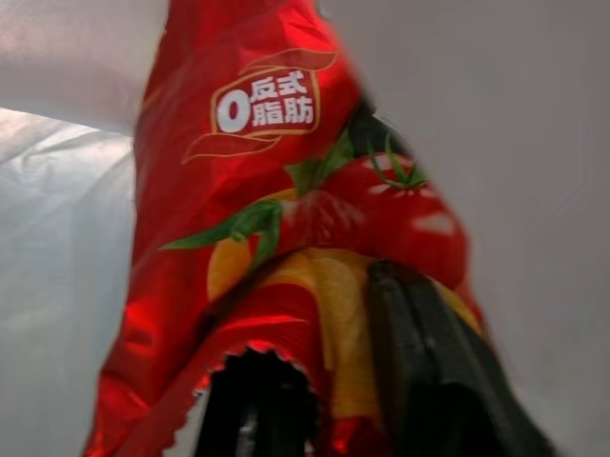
Q1. Report the depth value at the spot at 216,108. Give it in centimeters. A rough figure will do. Digits only.
A1. 11

Q2. Depth reading at the spot at 227,148, in centimeters? A rough figure will do. Digits only.
A2. 11

Q3. Between the spot at 320,292 and the spot at 238,34, which is nearer the lens?
A3. spot at 320,292

Q4. Estimate the distance between the camera and the spot at 172,249. Give it in centimeters. A rough figure will do. Digits only.
A4. 9

Q5. what is distance of the spot at 365,397 to the camera
Give it in centimeters. A rough figure will do. Digits only.
A5. 7

Q6. Determine the distance from the spot at 320,292 to the spot at 172,249. Give it in centimeters. A rough figure will do. Digits only.
A6. 4

Q7. What distance separates the spot at 238,34 from the spot at 216,108, in centimeters? A rough figure will do. Digits only.
A7. 3

Q8. The spot at 255,327: less than 9.6 centimetres from camera? Answer yes or no.
A8. Yes.

